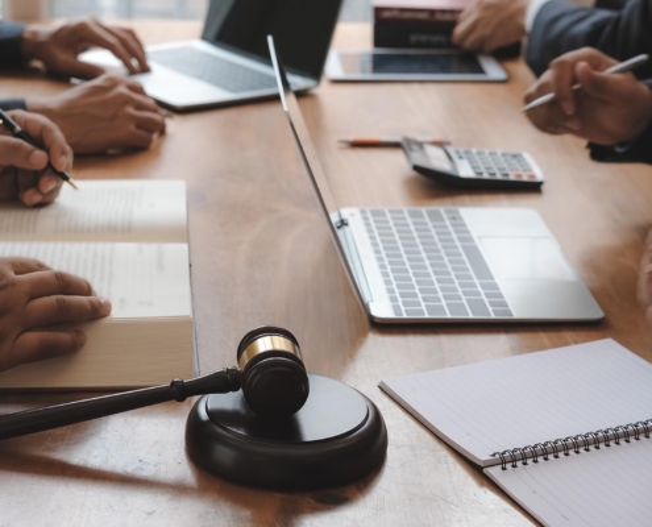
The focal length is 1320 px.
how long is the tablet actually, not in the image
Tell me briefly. Approximately 20.3 cm.
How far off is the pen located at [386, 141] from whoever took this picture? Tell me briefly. About 124.4 cm.
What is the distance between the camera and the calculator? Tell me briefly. Around 116.0 cm.
